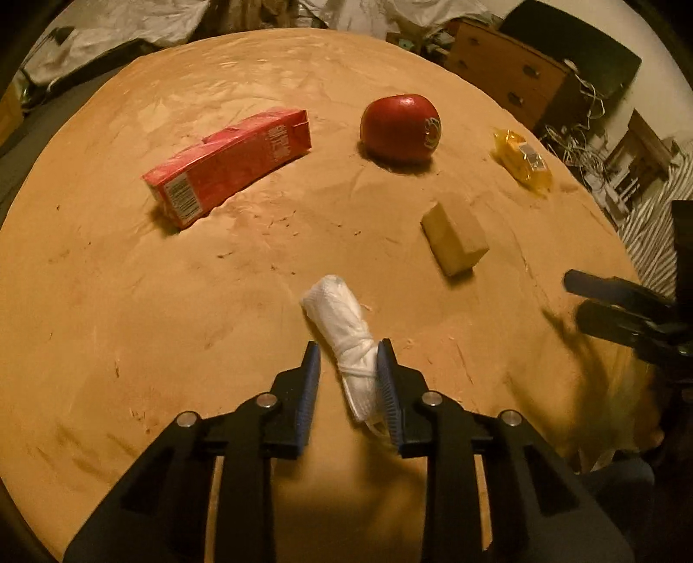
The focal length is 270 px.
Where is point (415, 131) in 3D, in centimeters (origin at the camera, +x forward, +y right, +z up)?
(18.4, 5.3, 12.6)

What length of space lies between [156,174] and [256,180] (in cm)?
7.6

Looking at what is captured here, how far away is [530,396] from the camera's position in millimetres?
143

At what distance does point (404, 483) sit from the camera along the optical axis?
0.107m

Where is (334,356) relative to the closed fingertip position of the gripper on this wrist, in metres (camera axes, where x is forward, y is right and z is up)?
(0.004, -0.008, -0.001)

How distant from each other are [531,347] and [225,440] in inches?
7.82

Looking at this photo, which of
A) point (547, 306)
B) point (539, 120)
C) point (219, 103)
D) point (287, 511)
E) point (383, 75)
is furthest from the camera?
point (539, 120)

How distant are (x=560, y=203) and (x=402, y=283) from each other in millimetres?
333

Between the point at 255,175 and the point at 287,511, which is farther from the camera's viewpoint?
the point at 255,175

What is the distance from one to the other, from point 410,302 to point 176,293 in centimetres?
14.0

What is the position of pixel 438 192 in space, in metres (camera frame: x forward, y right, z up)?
(0.213, 0.078, 0.082)

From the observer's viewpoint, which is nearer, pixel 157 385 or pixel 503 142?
pixel 157 385

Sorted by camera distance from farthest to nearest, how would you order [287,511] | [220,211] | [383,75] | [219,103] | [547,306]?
1. [383,75]
2. [219,103]
3. [547,306]
4. [220,211]
5. [287,511]

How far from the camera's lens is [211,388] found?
0.112 m

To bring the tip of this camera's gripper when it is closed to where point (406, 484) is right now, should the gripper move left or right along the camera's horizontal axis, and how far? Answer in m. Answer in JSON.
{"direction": "right", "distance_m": 0.030}

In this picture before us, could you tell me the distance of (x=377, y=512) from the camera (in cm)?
9.7

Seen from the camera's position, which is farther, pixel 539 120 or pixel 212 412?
pixel 539 120

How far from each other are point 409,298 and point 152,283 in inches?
6.31

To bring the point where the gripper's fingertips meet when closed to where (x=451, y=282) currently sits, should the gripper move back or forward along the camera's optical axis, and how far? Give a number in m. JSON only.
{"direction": "forward", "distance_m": 0.042}

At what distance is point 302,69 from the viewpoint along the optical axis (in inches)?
14.13

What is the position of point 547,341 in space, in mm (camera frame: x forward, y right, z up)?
(168, 159, -43)

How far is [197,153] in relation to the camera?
0.454ft

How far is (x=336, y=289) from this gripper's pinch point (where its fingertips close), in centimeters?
3.4

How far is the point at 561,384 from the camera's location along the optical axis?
15.2cm

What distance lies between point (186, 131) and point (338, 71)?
12.65 inches

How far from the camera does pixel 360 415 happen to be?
0.115 metres

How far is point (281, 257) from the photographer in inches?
6.02
